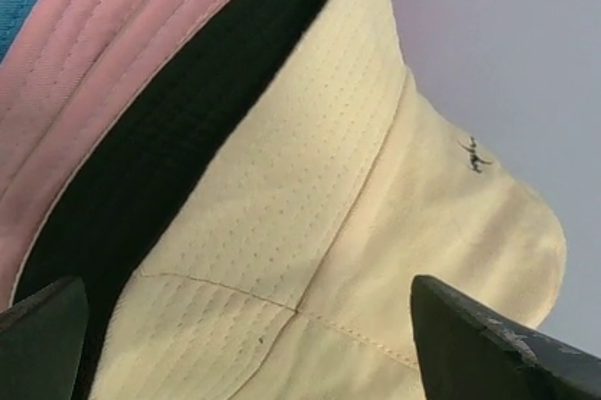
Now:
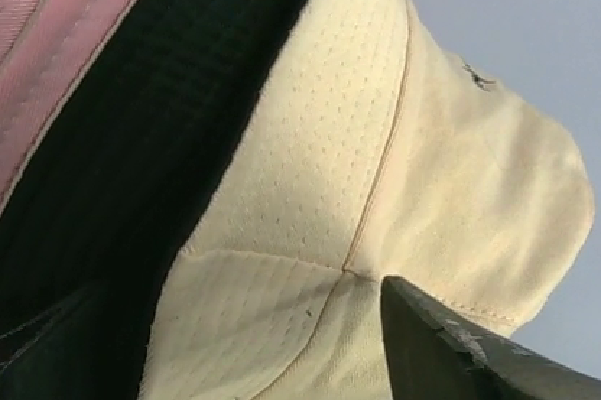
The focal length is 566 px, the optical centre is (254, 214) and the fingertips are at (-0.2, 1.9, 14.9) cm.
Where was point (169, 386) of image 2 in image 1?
[134, 374]
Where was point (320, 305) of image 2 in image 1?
[273, 336]
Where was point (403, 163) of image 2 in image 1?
[365, 229]
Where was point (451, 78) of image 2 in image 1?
[436, 158]
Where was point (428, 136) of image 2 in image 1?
[395, 208]
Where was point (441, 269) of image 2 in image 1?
[390, 324]
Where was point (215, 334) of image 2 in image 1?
[172, 340]
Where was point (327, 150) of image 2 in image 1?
[284, 212]
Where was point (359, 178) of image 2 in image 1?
[317, 237]
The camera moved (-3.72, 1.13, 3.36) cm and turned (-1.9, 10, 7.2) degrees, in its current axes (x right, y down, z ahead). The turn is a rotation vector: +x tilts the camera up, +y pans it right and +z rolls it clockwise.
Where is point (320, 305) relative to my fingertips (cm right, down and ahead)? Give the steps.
Same point in image 1: (273, 336)
Lens distortion: small
Without the rotation = (273, 336) rotated by (1.9, -10, -7.2) degrees = (188, 320)
Disparity in x = 188 - 320 = -132 px
Pixels from centre = 188 - 254 = -66 px
Depth = (focal length * move right - pixels from centre * move ahead) / disparity = (566 * (-3.72) - (-66) * 3.36) / (-132) = (-2105.52 - (-221.76)) / (-132) = -1883.76 / (-132) = 14.3 cm
Right of the camera = (x - centre x) * depth / focal length = (320 - 254) * 14.3 / 566 = 1.7 cm
Down from the camera = (y - centre y) * depth / focal length = (305 - 214) * 14.3 / 566 = 2.3 cm
Offset = (right, down, depth) - fingertips = (1.7, 2.3, 14.3) - (-0.2, 1.9, 14.9) = (1.9, 0.4, -0.6) cm
Between the fingers? yes
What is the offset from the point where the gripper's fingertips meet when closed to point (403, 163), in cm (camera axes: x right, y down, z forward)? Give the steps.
Same point in image 1: (365, 229)
Lens distortion: small
Without the rotation = (365, 229) rotated by (1.9, -10, -7.2) degrees = (265, 202)
Disparity in x = 265 - 403 = -138 px
Pixels from centre = 265 - 254 = 11 px
Depth = (focal length * move right - pixels from centre * move ahead) / disparity = (566 * (-3.72) - 11 * 3.36) / (-138) = (-2105.52 - 36.96) / (-138) = -2142.48 / (-138) = 15.5 cm
Right of the camera = (x - centre x) * depth / focal length = (403 - 254) * 15.5 / 566 = 4.1 cm
Down from the camera = (y - centre y) * depth / focal length = (163 - 214) * 15.5 / 566 = -1.4 cm
Offset = (right, down, depth) - fingertips = (4.1, -1.4, 15.5) - (-0.2, 1.9, 14.9) = (4.3, -3.3, 0.6) cm
Between the fingers? no
